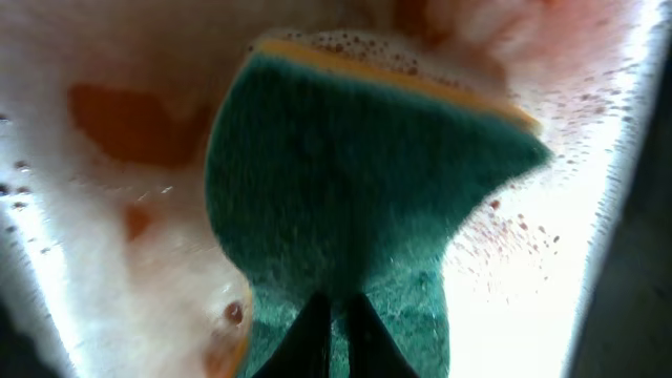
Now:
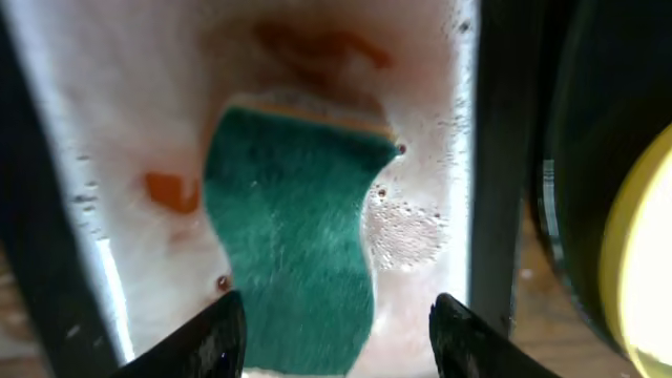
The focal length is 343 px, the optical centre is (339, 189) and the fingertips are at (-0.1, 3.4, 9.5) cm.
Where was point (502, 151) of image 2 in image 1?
out of view
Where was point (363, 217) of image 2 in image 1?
[460, 237]
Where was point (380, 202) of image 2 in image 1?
[489, 216]
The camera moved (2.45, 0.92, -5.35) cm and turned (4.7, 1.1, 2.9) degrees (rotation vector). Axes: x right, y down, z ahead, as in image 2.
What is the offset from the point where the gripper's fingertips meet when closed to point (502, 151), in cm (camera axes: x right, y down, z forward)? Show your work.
Match in image 1: out of view, so can't triangulate
Estimated depth ≈ 15.8 cm
Right of the camera = (x − centre x) × depth / focal length = (502 − 339) × 15.8 / 343 = 7.5 cm
Down from the camera = (y − centre y) × depth / focal length = (151 − 189) × 15.8 / 343 = -1.8 cm
From the fingertips = (right, down, depth) − fingertips = (7.5, -1.8, 15.8) − (-0.1, 3.4, 9.5) = (7.6, -5.2, 6.3) cm
Is that point where the fingertips would close? no
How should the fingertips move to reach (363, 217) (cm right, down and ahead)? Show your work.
Match in image 1: (460, 237)
Lens distortion: small
With the camera's turn undone = (460, 237) rotated by (-4.7, -1.1, -2.9) degrees = (457, 260)
Shift in x = 457 − 363 = 94 px
Pixels from centre = 457 − 339 = 118 px
Depth = (focal length × move right − pixels from centre × move ahead) / shift = (343 × 2.45 − 118 × (-5.35)) / 94 = (840.35 − (-631.3)) / 94 = 1471.65 / 94 = 15.7 cm
Right of the camera = (x − centre x) × depth / focal length = (363 − 339) × 15.7 / 343 = 1.1 cm
Down from the camera = (y − centre y) × depth / focal length = (217 − 189) × 15.7 / 343 = 1.3 cm
From the fingertips = (right, down, depth) − fingertips = (1.1, 1.3, 15.7) − (-0.1, 3.4, 9.5) = (1.2, -2.1, 6.2) cm
Is that point where the fingertips would close? no
